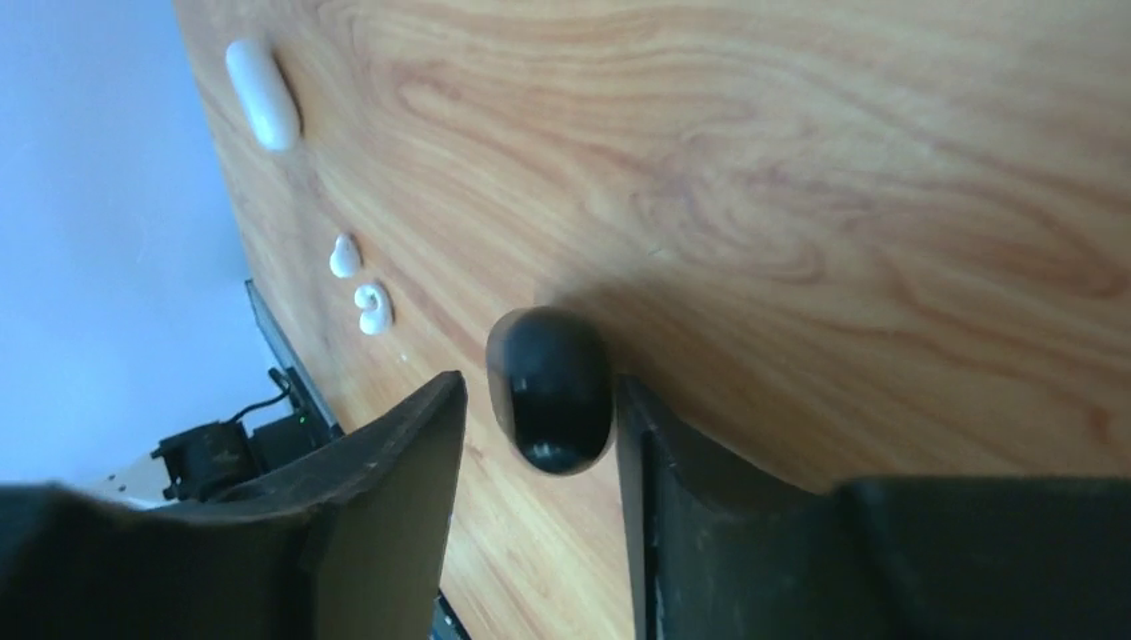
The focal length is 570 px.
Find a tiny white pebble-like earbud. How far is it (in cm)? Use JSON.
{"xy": [347, 256], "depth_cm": 31.4}
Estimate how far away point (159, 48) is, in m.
0.65
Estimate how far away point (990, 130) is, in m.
0.07
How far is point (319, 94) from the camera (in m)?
0.29
